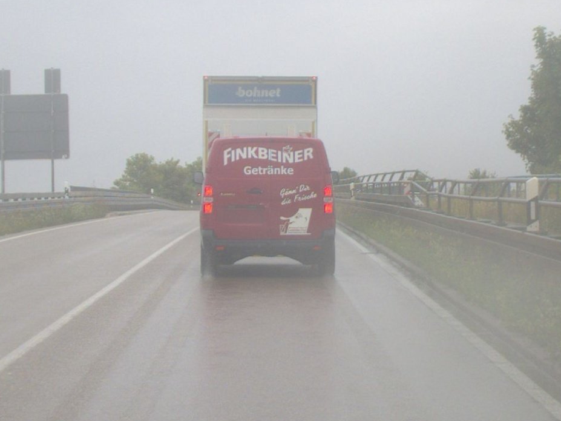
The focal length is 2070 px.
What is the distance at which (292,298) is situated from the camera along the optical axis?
27365 mm

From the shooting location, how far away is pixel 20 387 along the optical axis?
45.8 ft

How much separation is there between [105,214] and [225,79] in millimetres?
23346

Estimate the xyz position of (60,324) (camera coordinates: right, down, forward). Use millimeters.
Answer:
(-2067, 1059, 19472)

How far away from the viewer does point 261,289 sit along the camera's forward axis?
24784 millimetres

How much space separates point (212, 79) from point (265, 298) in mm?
18460

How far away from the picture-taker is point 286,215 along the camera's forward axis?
27299 mm

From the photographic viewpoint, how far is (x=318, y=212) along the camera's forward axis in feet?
89.7

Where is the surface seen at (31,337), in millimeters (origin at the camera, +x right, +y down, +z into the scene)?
(-2203, 1117, 18313)

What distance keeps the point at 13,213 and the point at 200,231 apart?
24.0 m

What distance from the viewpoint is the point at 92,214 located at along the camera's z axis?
64.3 meters

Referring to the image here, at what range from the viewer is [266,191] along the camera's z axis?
89.5 ft

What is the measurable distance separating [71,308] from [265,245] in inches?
251

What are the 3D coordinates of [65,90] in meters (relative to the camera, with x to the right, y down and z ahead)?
(-7.98, -4.42, 76.84)

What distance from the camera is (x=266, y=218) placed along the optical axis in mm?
27317

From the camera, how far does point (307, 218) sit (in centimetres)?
2732
